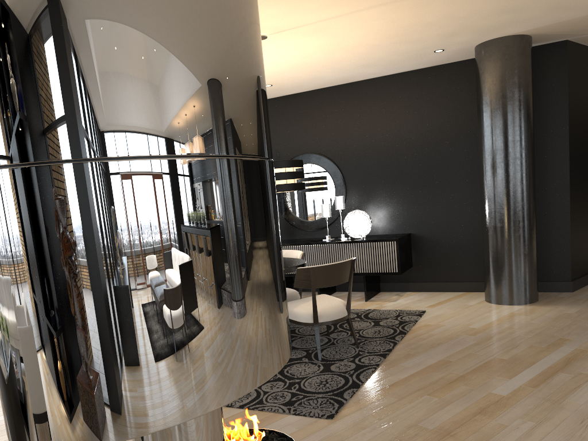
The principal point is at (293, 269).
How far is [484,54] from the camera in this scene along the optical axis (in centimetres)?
517

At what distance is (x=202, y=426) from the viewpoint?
54.5 inches

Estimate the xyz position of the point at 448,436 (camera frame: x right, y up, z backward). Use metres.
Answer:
(0.84, -0.92, -2.77)

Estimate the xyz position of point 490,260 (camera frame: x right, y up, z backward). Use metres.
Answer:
(2.13, 0.09, -5.50)

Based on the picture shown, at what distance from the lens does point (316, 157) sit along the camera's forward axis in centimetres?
683

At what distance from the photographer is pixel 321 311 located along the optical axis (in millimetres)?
4241

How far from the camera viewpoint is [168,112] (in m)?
1.09

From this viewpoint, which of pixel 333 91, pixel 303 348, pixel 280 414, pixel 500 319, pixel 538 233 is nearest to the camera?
pixel 280 414

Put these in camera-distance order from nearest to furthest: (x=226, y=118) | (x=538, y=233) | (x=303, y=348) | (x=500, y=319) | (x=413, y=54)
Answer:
(x=226, y=118), (x=303, y=348), (x=500, y=319), (x=413, y=54), (x=538, y=233)

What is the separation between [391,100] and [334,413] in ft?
14.5

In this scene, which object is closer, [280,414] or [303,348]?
[280,414]

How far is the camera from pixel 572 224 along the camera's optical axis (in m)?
5.70

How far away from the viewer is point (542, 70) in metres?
5.52

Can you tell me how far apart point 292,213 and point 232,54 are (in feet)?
19.4

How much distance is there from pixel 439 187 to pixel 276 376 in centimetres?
352

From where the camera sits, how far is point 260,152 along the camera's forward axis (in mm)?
1367

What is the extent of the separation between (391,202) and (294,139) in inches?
63.7

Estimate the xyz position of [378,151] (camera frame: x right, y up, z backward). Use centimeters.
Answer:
(107, 150, -647)

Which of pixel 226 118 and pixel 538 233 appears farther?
pixel 538 233

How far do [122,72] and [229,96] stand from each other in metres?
0.28

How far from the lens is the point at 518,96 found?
16.7ft

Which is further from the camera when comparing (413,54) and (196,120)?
(413,54)

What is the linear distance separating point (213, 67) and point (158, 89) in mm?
174
